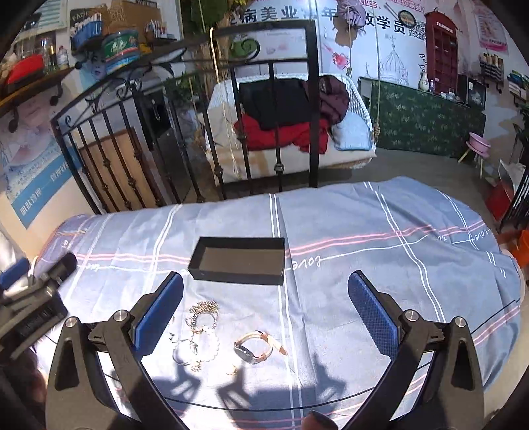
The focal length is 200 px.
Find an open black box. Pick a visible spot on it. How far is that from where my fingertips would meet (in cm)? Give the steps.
Where the fingertips would meet: at (265, 270), depth: about 12.9 cm
Open black box: at (239, 261), depth: about 44.5 cm
Ahead = object depth - fingertip depth = 44.5 - 12.9 = 31.6 cm
Right of the fingertips: about -5.6 cm
Down from the fingertips: about 6.9 cm
Straight-line distance = sqrt(ahead^2 + right^2 + down^2) = sqrt(31.6^2 + (-5.6)^2 + 6.9^2) = 32.8 cm
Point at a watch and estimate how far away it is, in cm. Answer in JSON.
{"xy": [258, 345], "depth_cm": 29.4}
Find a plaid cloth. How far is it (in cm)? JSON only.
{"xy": [380, 237], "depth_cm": 42.7}
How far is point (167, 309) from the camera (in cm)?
8.6
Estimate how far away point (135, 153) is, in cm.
68.9
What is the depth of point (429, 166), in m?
1.57
